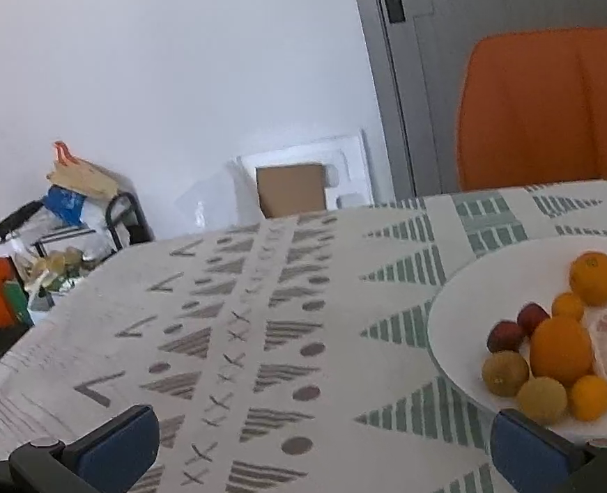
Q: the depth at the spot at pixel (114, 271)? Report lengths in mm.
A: 615
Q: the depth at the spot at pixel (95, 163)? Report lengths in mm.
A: 1976
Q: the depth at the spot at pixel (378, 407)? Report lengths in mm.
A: 303
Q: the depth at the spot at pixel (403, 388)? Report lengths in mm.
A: 312
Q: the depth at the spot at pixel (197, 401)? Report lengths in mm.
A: 350
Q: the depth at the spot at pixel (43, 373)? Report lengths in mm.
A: 427
